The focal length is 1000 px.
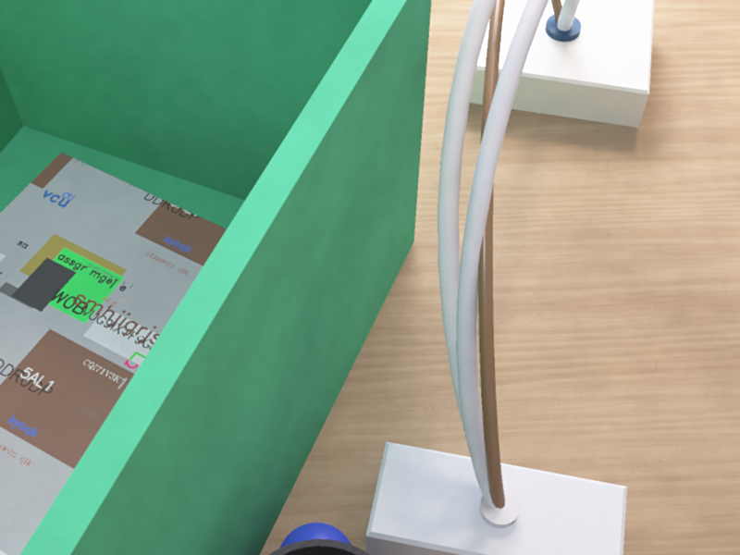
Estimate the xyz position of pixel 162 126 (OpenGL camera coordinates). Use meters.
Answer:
(-0.131, 0.095, -0.630)

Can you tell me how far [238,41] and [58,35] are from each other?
131mm

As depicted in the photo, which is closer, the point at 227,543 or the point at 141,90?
the point at 227,543

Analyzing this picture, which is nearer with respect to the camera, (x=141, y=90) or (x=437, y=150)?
(x=141, y=90)

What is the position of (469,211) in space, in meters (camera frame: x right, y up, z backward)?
(0.047, 0.031, -0.467)

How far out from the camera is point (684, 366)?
23.24 inches

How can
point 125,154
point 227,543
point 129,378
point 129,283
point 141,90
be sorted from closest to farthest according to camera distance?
point 227,543, point 129,378, point 129,283, point 141,90, point 125,154

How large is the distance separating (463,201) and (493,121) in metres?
0.20

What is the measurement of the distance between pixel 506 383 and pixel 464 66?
19.7cm

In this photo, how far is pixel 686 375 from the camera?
1.926 feet

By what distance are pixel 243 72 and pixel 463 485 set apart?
25.6 cm

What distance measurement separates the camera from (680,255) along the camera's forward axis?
638 mm

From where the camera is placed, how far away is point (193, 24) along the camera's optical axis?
545 mm

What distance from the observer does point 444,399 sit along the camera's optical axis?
1.891 ft

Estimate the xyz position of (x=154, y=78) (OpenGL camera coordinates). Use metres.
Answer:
(-0.129, 0.119, -0.596)

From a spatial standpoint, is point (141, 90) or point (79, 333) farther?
point (141, 90)

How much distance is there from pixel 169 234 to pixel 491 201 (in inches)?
7.53

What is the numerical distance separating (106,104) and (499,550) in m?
0.37

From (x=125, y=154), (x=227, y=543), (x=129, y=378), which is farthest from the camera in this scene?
(x=125, y=154)

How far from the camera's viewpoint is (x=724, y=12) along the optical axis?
77.5cm

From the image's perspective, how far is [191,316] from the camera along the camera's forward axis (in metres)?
0.35

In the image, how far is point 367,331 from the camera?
0.60 meters

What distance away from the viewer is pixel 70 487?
0.31 meters
